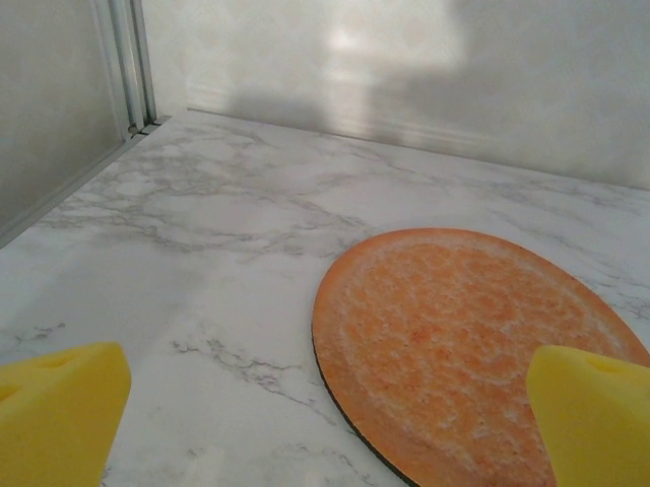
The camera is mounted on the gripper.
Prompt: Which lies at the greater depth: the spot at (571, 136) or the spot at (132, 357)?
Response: spot at (571, 136)

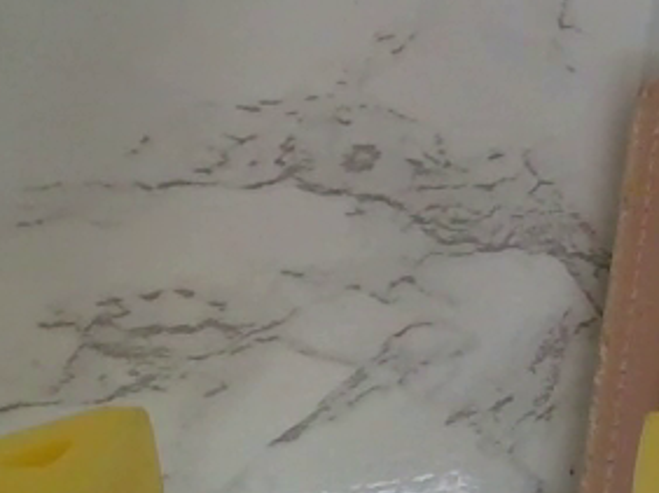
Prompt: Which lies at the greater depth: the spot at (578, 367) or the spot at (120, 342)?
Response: spot at (578, 367)

